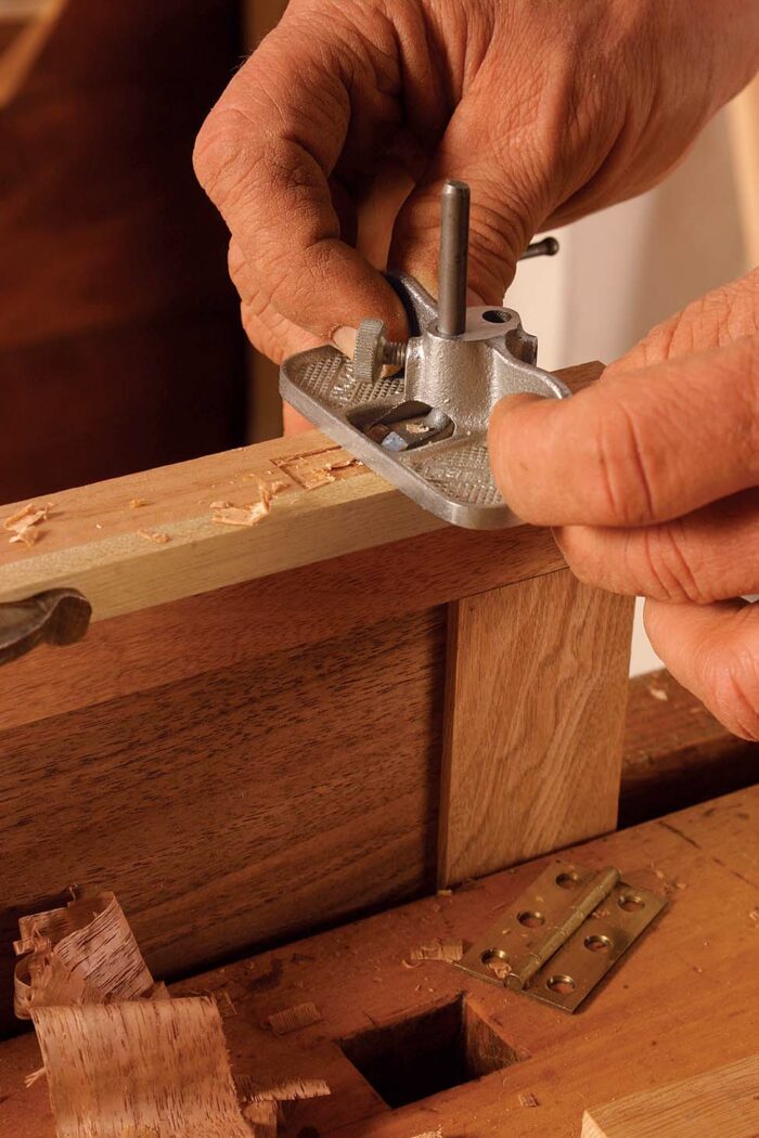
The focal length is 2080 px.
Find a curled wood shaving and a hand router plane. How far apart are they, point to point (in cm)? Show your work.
Curled wood shaving: at (78, 957), depth: about 44.4 cm
Hand router plane: at (427, 386), depth: about 46.0 cm
Gap across the image: about 14.5 cm
Depth gap = 46.0 - 44.4 = 1.6 cm
Straight-line distance = sqrt(gap across the image^2 + depth gap^2) = sqrt(14.5^2 + 1.6^2) = 14.6 cm
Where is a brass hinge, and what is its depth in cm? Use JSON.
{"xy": [564, 934], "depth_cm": 49.4}
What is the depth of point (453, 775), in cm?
50.6
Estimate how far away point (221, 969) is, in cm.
49.1
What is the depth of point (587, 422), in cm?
39.3
